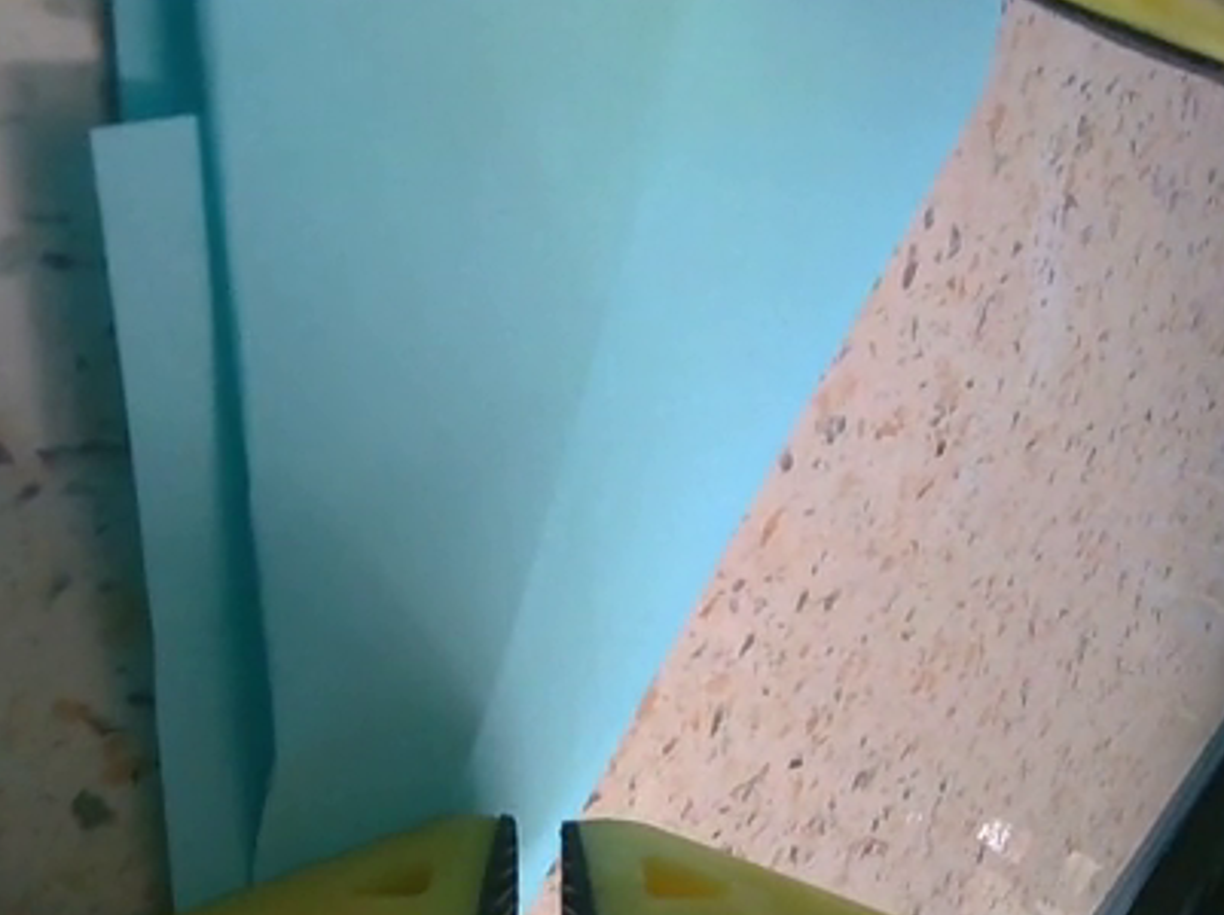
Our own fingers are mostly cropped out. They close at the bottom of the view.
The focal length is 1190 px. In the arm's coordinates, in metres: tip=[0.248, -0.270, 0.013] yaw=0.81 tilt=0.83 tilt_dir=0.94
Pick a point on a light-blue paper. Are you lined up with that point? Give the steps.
Light-blue paper: at (514, 205)
Spot straight below the gripper: (488, 846)
Error right in the image ≈ 0.003 m
Error up in the image ≈ 0.052 m
Image right, in the arm's axes = (cos(yaw), sin(yaw)) = (cos(0.81), sin(0.81)) = (0.689, 0.724)
Image up, in the arm's axes = (-sin(yaw), cos(yaw)) = (-0.724, 0.689)
Move = error right × image right + error up × image up = 0.003 × (0.689, 0.724) + 0.052 × (-0.724, 0.689) = (-0.036, 0.038) m
New position = tip + move = (0.248, -0.270) + (-0.036, 0.038) = (0.212, -0.232) m
Distance to move = √((-0.036)² + 0.038²) = 0.052 m
Lined up (within 0.02 m)? 0.052 ≥ 0.02, so no
